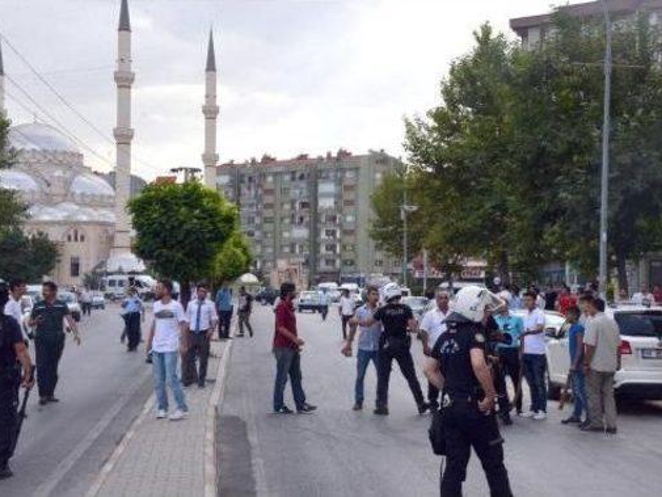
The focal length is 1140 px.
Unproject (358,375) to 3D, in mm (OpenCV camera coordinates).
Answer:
(394, 1817, 16339)

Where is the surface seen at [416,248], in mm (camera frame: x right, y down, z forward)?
(5857, 0, 78538)

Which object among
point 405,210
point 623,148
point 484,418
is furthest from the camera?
point 405,210

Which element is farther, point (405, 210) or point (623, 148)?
point (405, 210)

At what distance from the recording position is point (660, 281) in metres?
33.7

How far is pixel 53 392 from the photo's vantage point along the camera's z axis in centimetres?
1720

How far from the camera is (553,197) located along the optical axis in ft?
105

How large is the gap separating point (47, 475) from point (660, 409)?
10394mm

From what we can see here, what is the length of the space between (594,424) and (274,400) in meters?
4.38

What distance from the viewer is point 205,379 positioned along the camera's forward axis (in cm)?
1977

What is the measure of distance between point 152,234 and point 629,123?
1319cm

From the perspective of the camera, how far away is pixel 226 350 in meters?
29.3

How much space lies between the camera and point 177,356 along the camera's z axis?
14487mm

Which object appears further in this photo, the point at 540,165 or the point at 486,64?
the point at 486,64

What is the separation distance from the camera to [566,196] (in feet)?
100

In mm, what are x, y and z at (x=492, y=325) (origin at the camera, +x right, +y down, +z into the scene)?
(1554, 745, 10999)

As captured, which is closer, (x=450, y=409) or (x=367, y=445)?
(x=450, y=409)

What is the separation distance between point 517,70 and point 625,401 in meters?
17.2

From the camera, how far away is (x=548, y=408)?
56.7 ft

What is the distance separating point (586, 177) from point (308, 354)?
29.4 feet

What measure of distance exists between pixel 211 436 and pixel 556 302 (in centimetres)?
2292

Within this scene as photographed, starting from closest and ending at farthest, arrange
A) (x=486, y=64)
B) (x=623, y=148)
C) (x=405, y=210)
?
(x=623, y=148)
(x=486, y=64)
(x=405, y=210)

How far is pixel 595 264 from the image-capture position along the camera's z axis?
36.1 metres
